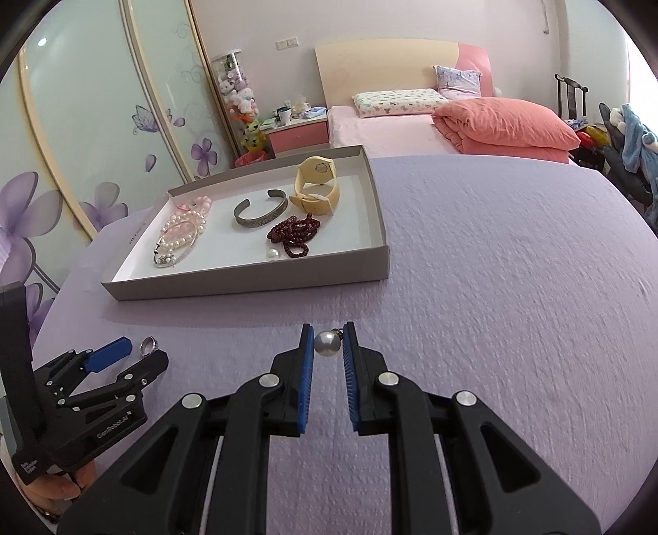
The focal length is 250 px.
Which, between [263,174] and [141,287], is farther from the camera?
[263,174]

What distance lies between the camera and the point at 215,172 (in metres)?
1.706

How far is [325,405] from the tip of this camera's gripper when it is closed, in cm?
4.8

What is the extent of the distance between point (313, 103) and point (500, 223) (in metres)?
2.082

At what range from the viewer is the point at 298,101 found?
1.768 m

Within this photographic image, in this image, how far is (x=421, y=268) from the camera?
196 millimetres

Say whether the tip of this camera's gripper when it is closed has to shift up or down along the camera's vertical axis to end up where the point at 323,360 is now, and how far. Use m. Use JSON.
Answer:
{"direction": "down", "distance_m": 0.025}

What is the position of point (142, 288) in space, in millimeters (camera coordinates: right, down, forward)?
(-193, 22, 213)

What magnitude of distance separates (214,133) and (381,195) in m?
1.969

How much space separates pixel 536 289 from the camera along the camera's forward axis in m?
0.156

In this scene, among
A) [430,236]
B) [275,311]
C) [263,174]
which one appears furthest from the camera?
[263,174]

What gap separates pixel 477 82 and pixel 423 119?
34.33 inches

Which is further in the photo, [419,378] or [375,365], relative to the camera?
[419,378]

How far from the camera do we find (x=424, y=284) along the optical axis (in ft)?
0.608

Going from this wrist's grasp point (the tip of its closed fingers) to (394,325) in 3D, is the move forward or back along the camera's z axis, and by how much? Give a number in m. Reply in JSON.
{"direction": "forward", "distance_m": 0.038}

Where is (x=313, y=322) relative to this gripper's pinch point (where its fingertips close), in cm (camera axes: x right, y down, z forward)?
(-1.1, 0.4, 5.1)

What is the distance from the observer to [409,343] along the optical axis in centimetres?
15.6

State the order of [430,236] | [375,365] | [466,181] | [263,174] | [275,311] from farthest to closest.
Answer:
[263,174] → [466,181] → [430,236] → [275,311] → [375,365]

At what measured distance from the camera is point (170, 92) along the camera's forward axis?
108.8 cm

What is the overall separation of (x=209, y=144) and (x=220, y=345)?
1921 mm

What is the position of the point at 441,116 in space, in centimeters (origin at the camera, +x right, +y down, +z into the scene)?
(63.5, -85.0, 114.1)

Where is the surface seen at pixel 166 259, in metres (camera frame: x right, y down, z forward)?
(-0.196, -0.010, 0.263)

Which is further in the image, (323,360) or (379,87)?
(379,87)

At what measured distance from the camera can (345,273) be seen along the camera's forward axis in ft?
0.613

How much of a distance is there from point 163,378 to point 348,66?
2.153 m

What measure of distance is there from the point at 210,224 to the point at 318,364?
23.8 cm

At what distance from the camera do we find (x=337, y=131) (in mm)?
1350
